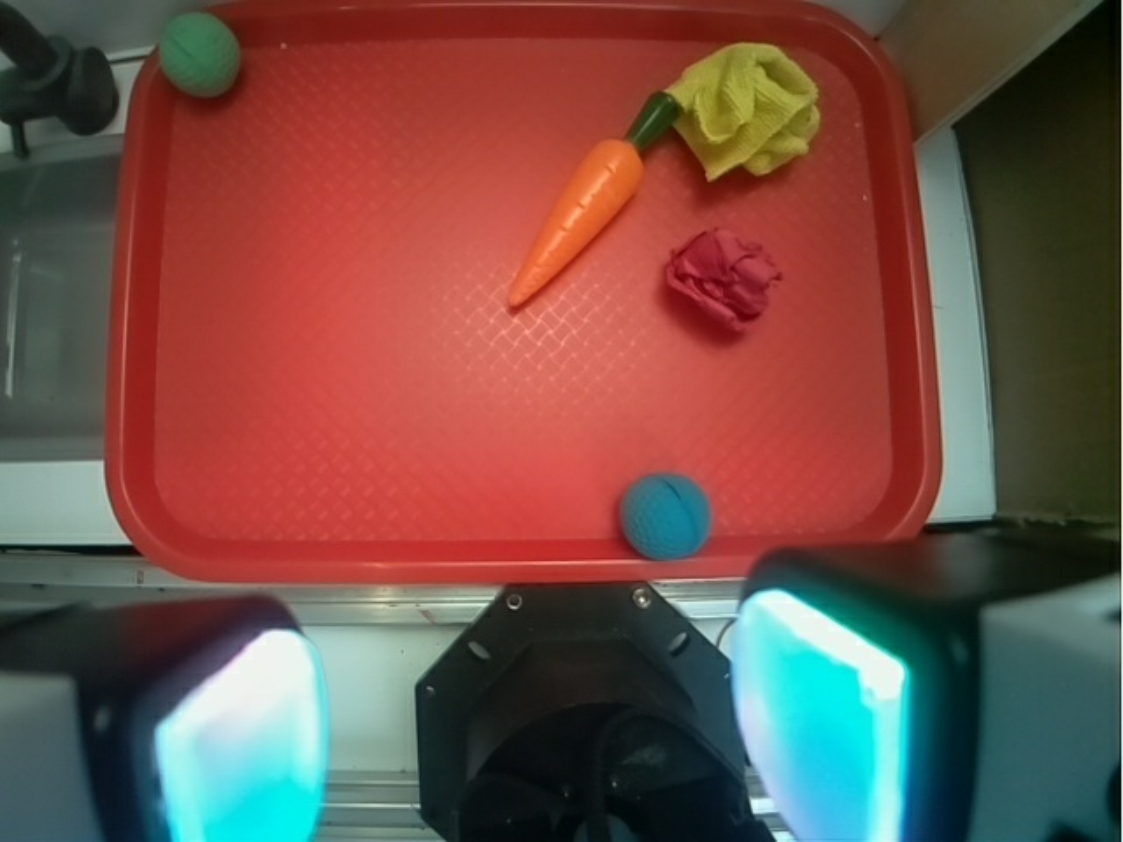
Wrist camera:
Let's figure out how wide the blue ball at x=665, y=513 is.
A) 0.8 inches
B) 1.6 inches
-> B)
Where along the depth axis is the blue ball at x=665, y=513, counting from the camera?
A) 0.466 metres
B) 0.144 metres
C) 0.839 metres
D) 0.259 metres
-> D)
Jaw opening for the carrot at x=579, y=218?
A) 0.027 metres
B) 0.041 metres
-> A)
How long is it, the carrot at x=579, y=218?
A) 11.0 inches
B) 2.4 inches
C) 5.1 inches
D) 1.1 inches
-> C)
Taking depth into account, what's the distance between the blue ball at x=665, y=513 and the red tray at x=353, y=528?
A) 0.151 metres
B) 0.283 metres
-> A)
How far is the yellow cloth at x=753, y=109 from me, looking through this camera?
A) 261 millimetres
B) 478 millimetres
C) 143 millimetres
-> A)
